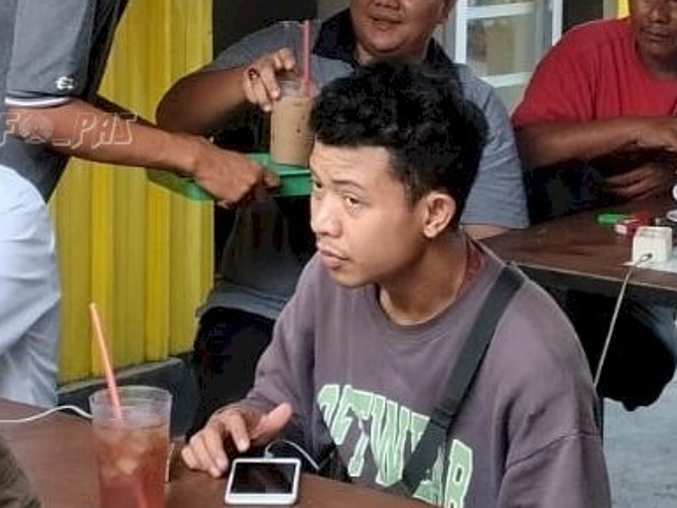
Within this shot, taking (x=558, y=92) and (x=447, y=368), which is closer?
(x=447, y=368)

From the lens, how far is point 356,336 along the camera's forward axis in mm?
3621

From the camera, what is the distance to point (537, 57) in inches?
358

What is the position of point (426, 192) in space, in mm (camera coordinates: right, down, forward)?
(133, -95, 3446)

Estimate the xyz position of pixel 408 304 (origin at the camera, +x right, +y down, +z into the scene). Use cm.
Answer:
(11, 8, 354)

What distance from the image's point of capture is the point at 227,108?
5.04 meters

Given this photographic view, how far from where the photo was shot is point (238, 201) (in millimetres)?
4517

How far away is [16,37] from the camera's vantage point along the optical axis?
15.2 feet

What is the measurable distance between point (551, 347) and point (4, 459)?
1.25 m

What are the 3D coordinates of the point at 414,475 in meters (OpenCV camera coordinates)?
(0.11, 0.34, 3.47)

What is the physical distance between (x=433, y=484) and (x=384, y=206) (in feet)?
1.41

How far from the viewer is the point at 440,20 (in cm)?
509

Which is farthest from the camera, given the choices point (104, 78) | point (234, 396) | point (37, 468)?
point (104, 78)

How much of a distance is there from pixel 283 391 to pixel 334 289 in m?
0.19

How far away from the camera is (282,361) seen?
374cm

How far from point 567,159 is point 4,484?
11.2 feet

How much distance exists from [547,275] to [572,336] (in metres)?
1.31

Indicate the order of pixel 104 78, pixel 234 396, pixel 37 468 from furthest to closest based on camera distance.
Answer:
pixel 104 78
pixel 234 396
pixel 37 468

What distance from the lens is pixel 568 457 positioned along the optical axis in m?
3.31

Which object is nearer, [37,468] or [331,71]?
[37,468]

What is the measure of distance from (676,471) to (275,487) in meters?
3.68

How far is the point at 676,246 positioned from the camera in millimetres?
5014
